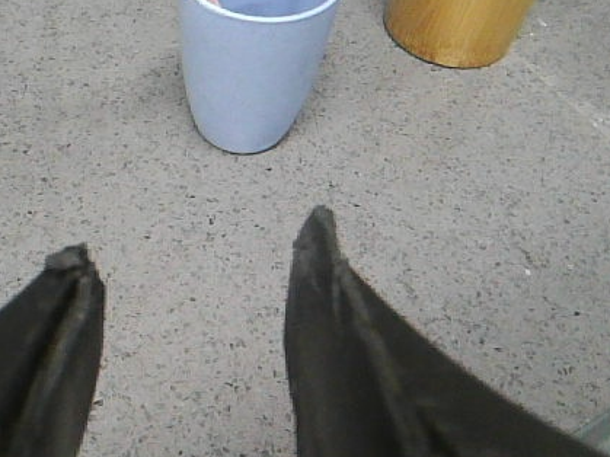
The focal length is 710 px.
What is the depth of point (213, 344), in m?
0.318
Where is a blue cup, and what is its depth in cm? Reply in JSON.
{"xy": [254, 51], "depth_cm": 31.6}
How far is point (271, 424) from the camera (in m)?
0.296
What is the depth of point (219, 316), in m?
0.327
